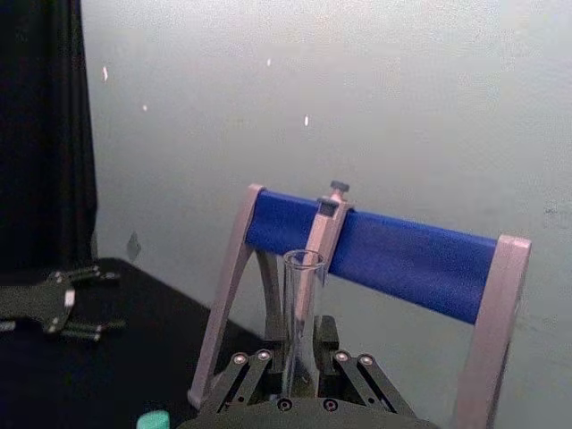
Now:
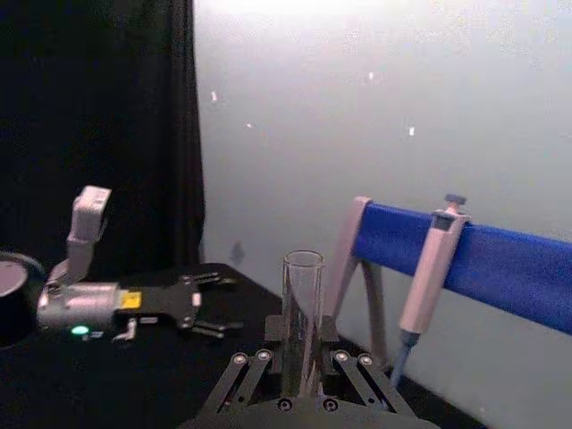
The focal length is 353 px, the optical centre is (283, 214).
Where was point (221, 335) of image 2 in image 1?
[97, 337]
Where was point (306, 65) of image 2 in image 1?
[204, 47]
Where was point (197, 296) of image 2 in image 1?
[70, 295]
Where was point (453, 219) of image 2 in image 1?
[337, 205]
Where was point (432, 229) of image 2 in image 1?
[317, 215]
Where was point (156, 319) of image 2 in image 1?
[15, 324]
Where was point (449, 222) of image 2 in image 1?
[333, 208]
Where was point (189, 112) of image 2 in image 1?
[76, 90]
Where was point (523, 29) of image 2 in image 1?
[401, 30]
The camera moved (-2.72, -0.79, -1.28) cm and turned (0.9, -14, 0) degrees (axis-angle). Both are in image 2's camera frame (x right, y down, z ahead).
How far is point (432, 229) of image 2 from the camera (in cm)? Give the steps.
Match in image 1: (317, 215)
Lens distortion: small
Without the rotation = (317, 215) rotated by (-0.9, 14, 0) degrees = (408, 221)
Disparity in x = 408 − 432 = -24 px
Pixels from centre = 408 − 283 = 125 px
Depth = (focal length × move right − pixels from centre × move ahead) / disparity = (353 × (-2.72) − 125 × (-1.28)) / (-24) = (-960.16 − (-160)) / (-24) = -800.16 / (-24) = 33.3 cm
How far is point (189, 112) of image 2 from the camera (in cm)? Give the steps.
Match in image 1: (76, 90)
Lens distortion: small
Without the rotation = (76, 90) rotated by (-0.9, 14, 0) degrees = (180, 108)
Disparity in x = 180 − 189 = -9 px, too small to triangulate
Depth by eye ≈ 102.0 cm
